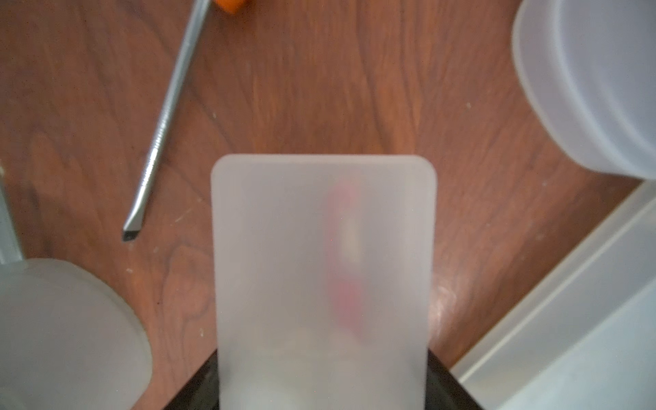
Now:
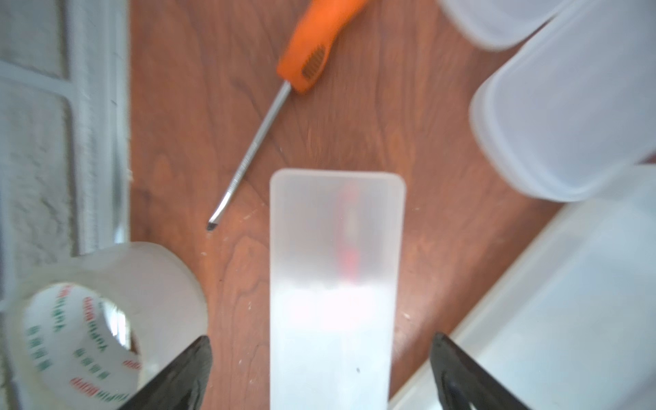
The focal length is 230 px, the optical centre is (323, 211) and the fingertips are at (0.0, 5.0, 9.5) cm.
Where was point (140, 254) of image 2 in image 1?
[39, 281]
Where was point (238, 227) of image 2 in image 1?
[170, 233]
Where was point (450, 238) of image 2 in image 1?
[469, 235]
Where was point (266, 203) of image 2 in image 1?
[205, 201]
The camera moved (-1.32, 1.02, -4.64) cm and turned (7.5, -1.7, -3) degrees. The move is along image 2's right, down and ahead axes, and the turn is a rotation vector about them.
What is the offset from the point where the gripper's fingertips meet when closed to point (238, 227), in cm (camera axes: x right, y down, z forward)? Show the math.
In image 1: (170, 233)
Lens distortion: small
Without the rotation = (170, 233) rotated by (-7.5, 1.7, 3) degrees = (175, 255)
Disparity in x = 175 - 238 = -63 px
Pixels from centre = 175 - 323 = -148 px
Depth = (focal length · move right - pixels from centre · move ahead) / disparity = (230 · (-1.32) - (-148) · (-4.64)) / (-63) = (-303.6 - 686.72) / (-63) = -990.32 / (-63) = 15.7 cm
Right of the camera = (x - centre x) · depth / focal length = (238 - 323) · 15.7 / 230 = -5.8 cm
Down from the camera = (y - centre y) · depth / focal length = (227 - 211) · 15.7 / 230 = 1.1 cm
From the fingertips = (right, down, depth) - fingertips = (-5.8, 1.1, 15.7) - (0.0, 5.0, 9.5) = (-5.8, -3.9, 6.2) cm
Between the fingers? no
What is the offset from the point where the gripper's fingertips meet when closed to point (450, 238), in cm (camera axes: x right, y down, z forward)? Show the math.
In image 1: (469, 235)
Lens distortion: small
Without the rotation = (469, 235) rotated by (-7.5, 1.7, 3) degrees = (480, 275)
Disparity in y = 275 - 238 = 37 px
Pixels from centre = 275 - 211 = 64 px
Depth = (focal length · move down - pixels from centre · move ahead) / disparity = (230 · 1.02 - 64 · (-4.64)) / 37 = (234.6 - (-296.96)) / 37 = 531.56 / 37 = 14.4 cm
Right of the camera = (x - centre x) · depth / focal length = (450 - 323) · 14.4 / 230 = 8.0 cm
Down from the camera = (y - centre y) · depth / focal length = (238 - 211) · 14.4 / 230 = 1.7 cm
From the fingertips = (right, down, depth) - fingertips = (8.0, 1.7, 14.4) - (0.0, 5.0, 9.5) = (8.0, -3.3, 4.9) cm
Between the fingers? no
